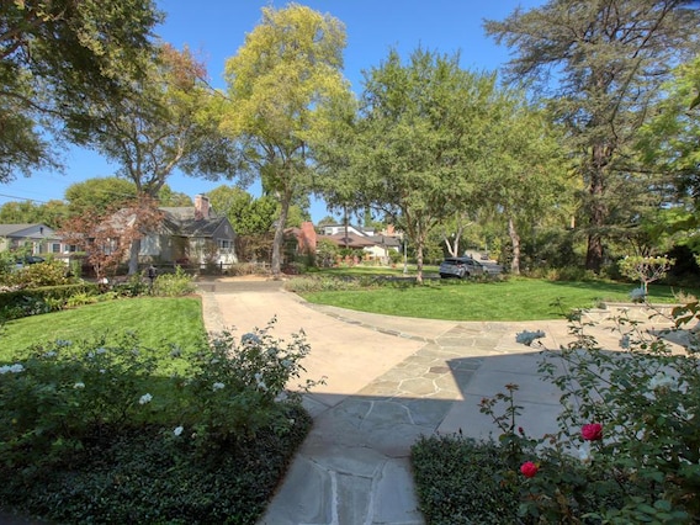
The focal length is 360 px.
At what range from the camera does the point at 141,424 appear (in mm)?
3180

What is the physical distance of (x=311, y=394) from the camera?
4.38m

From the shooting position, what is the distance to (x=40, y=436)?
2.42 meters

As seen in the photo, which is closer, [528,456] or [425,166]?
[528,456]

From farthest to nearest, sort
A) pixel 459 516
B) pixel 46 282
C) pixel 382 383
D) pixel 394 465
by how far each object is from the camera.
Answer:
pixel 46 282
pixel 382 383
pixel 394 465
pixel 459 516

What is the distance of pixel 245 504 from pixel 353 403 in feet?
6.48

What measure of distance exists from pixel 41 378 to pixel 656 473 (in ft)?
12.0

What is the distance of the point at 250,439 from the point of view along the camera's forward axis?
9.23 feet

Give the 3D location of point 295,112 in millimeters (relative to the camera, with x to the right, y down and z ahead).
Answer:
(-2991, -8157, 19736)

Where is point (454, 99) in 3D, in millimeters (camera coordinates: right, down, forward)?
(3987, -6266, 14028)

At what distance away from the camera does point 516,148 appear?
54.4 ft

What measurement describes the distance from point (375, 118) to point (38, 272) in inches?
503

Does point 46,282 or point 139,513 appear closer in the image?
point 139,513

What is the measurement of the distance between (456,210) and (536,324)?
8634 millimetres

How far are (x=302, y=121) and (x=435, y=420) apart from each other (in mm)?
18967

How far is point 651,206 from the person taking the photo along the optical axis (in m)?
17.2

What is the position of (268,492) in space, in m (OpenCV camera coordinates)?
(-0.57, 1.60, 2.52)

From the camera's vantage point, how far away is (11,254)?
7.59 metres

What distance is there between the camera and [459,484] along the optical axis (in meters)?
2.47

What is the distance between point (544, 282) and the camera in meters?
19.6

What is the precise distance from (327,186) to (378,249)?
43465mm

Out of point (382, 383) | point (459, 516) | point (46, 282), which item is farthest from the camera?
point (46, 282)
